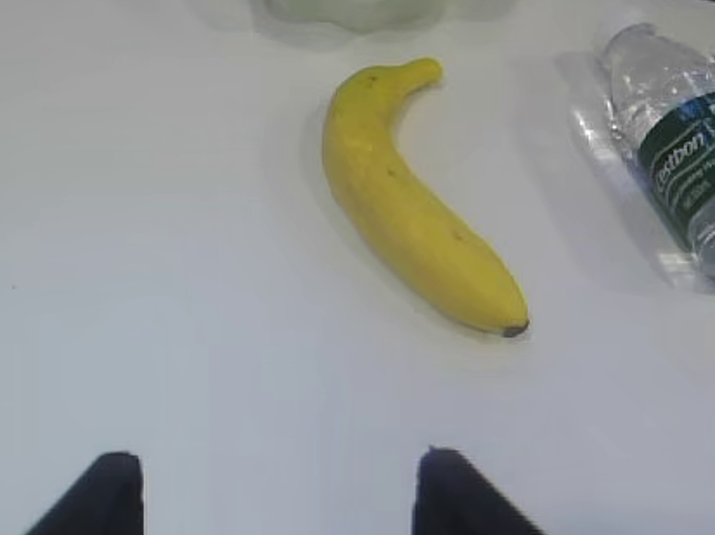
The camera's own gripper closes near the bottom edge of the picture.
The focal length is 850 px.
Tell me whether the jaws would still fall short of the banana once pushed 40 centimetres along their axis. No
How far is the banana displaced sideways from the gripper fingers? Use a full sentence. The arm's lateral step to align the jaws with the banana is 6.7 centimetres to the right.
